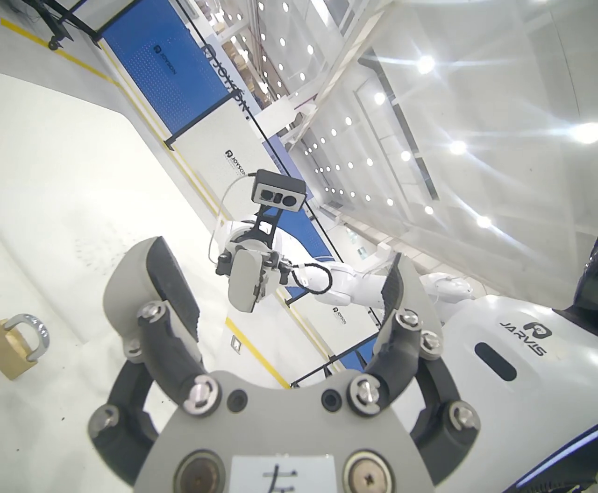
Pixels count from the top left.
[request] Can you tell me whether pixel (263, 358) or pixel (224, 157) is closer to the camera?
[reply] It's pixel (263, 358).
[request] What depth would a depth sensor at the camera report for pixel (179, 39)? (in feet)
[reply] It's about 8.0 feet away.
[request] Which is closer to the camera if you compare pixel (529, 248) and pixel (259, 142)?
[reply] Pretty sure it's pixel (259, 142).
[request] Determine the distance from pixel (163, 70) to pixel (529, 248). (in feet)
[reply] Approximately 27.9 feet.
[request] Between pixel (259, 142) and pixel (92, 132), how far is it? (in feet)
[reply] roughly 9.2 feet
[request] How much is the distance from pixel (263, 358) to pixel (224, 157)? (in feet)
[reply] About 8.3 feet, straight-line.
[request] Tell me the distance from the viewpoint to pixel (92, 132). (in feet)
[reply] About 1.4 feet.
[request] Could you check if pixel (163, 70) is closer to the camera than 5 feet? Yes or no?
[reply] no
